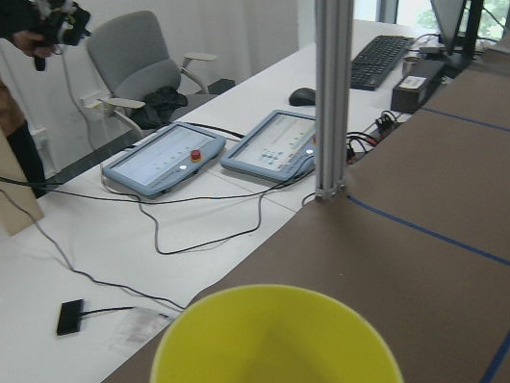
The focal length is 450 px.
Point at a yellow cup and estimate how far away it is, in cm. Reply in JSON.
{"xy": [262, 364], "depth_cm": 18.2}
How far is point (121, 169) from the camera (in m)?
1.209
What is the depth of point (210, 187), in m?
1.138
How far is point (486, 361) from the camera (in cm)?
58.3
